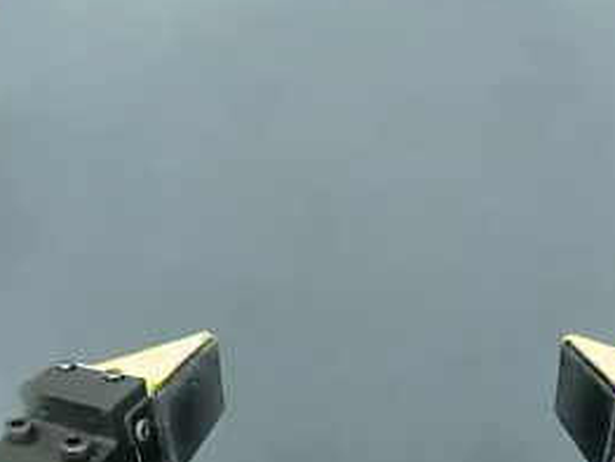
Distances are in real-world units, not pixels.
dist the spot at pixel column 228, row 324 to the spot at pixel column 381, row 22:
257 mm
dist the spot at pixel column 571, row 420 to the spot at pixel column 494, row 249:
179 mm
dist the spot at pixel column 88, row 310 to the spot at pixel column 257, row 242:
121 mm
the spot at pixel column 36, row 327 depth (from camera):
298 mm
